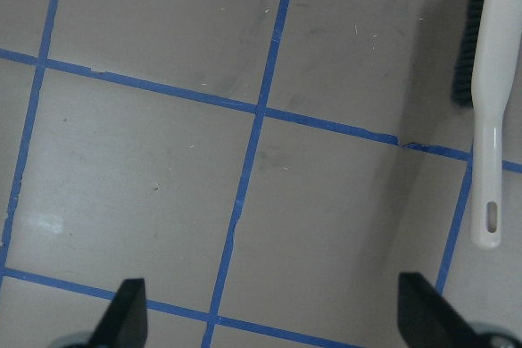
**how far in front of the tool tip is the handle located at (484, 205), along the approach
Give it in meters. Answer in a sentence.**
To be level with the handle located at (484, 205), the gripper must still advance 0.211 m.

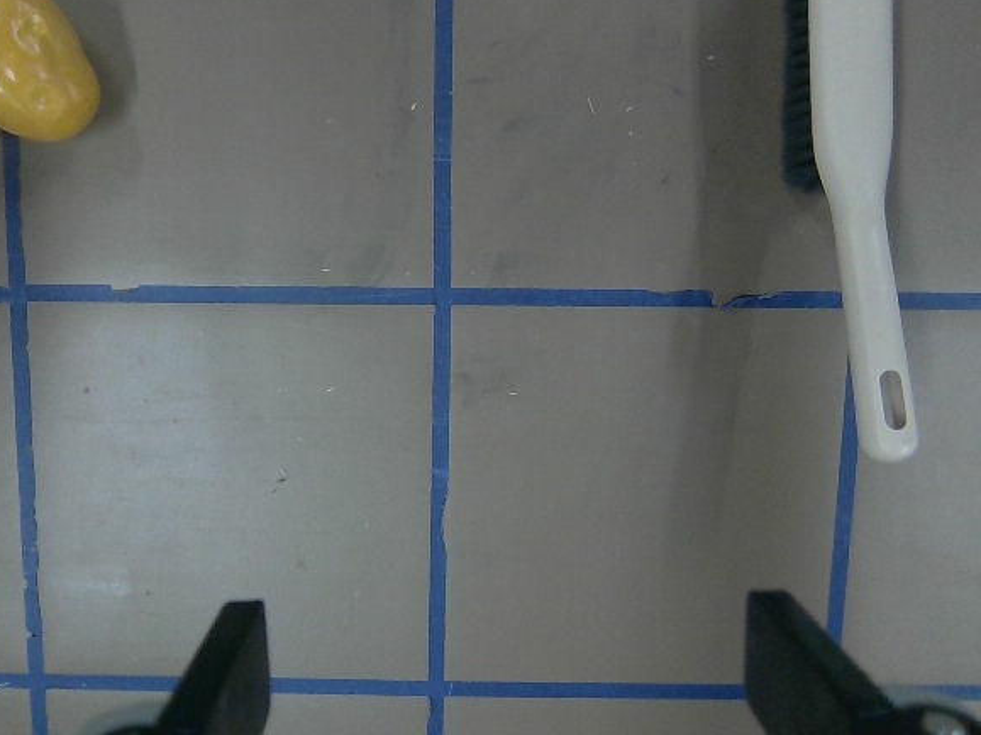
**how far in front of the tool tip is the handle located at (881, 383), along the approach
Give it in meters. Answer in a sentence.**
To be level with the handle located at (881, 383), the gripper must still advance 0.219 m.

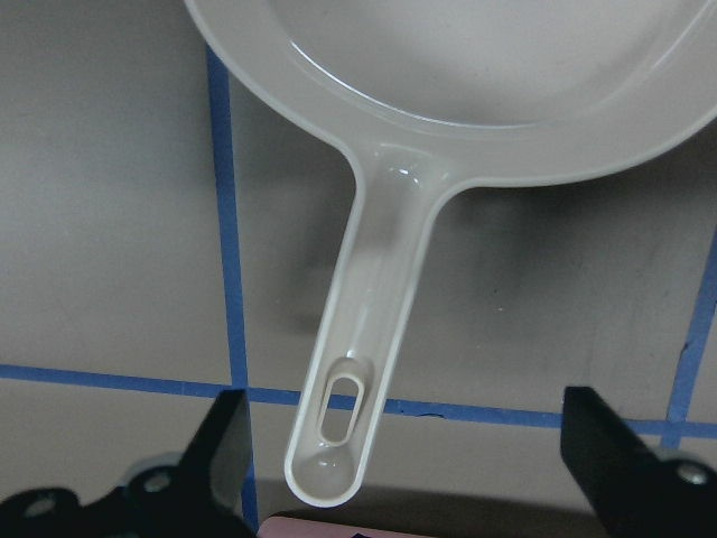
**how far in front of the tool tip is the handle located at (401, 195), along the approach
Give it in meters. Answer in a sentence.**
To be level with the handle located at (401, 195), the gripper must still advance 0.066 m.

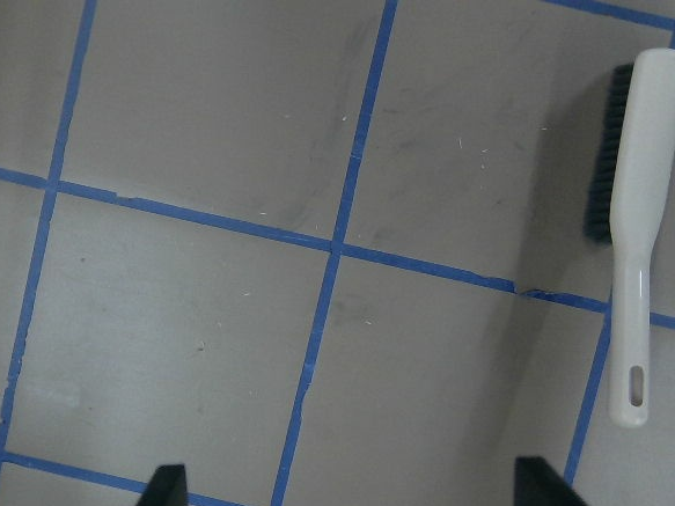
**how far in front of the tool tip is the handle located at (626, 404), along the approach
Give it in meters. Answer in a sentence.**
To be level with the handle located at (626, 404), the gripper must still advance 0.203 m.

